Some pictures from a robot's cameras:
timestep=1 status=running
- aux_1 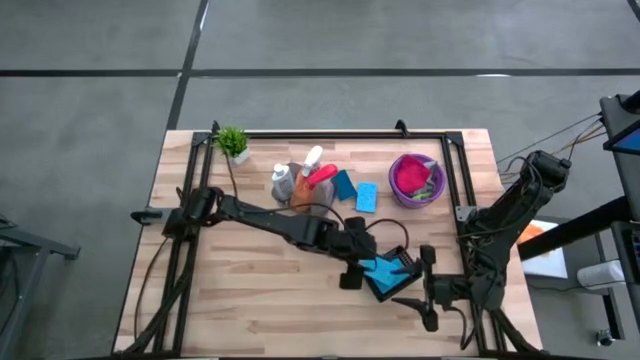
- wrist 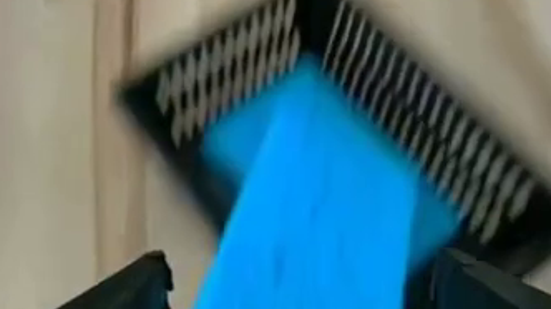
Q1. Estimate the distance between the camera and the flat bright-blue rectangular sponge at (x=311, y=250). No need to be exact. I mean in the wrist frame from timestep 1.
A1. Looking through the camera, the flat bright-blue rectangular sponge at (x=311, y=250) is about 170 mm away.

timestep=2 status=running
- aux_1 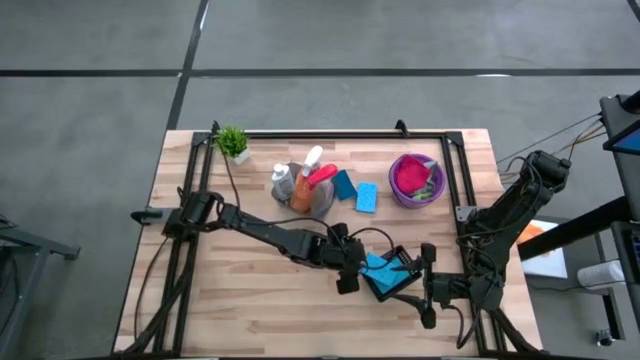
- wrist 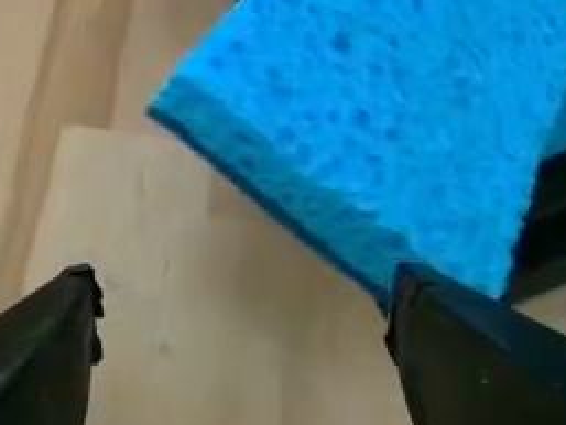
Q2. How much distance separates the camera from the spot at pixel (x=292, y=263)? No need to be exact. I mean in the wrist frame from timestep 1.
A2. The spot at pixel (x=292, y=263) is at a depth of 164 mm.

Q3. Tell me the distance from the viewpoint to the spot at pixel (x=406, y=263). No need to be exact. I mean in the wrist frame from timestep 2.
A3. The image puts the spot at pixel (x=406, y=263) at a depth of 116 mm.

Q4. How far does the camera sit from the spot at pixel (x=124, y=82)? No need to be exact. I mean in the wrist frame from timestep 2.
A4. The camera's distance to the spot at pixel (x=124, y=82) comes out to 198 mm.

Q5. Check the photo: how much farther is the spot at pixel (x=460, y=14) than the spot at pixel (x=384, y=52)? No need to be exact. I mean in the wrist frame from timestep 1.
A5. The distance from the camera to the spot at pixel (x=460, y=14) exceeds that to the spot at pixel (x=384, y=52) by 60 mm.

